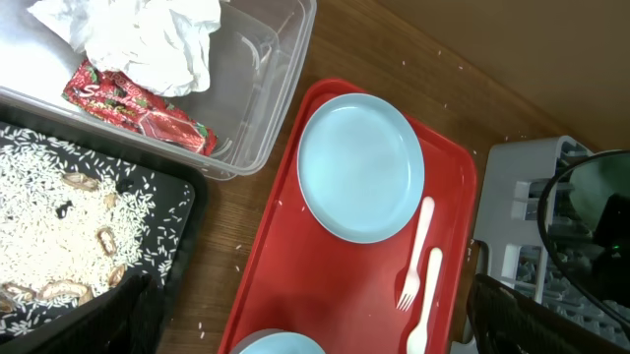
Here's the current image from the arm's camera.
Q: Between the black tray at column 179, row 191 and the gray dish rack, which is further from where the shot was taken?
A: the gray dish rack
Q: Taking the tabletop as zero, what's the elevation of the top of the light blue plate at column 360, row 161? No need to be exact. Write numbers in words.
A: two centimetres
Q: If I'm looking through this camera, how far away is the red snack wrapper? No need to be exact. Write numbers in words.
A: twenty-nine centimetres
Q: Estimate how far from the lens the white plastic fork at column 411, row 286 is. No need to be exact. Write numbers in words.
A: forty-two centimetres
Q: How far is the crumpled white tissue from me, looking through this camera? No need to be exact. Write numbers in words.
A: twenty-nine centimetres
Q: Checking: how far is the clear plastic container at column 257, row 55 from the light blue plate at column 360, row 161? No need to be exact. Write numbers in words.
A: eighteen centimetres
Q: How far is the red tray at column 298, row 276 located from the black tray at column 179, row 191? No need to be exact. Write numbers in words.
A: sixteen centimetres
